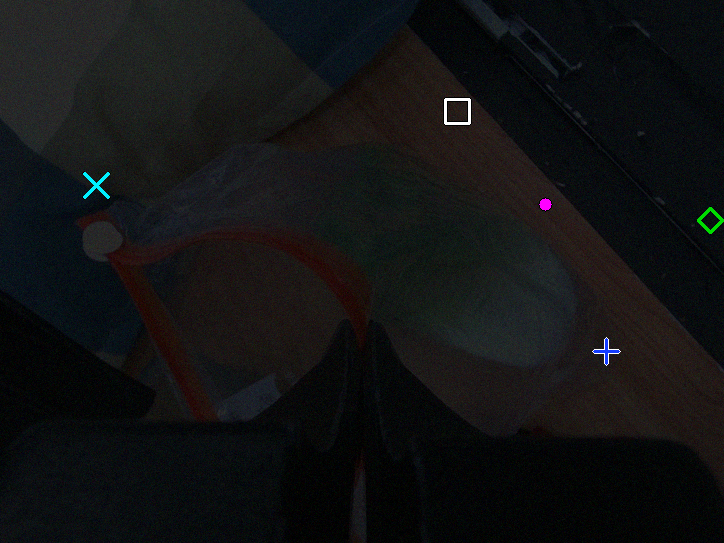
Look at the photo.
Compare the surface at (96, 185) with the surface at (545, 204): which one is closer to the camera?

surface at (545, 204)

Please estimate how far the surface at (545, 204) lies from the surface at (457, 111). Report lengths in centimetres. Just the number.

9.8

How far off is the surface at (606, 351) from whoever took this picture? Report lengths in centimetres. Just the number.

32.4

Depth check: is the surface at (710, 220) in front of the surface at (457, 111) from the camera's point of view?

Yes.

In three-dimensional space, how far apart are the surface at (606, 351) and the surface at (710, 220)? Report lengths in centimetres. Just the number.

10.3

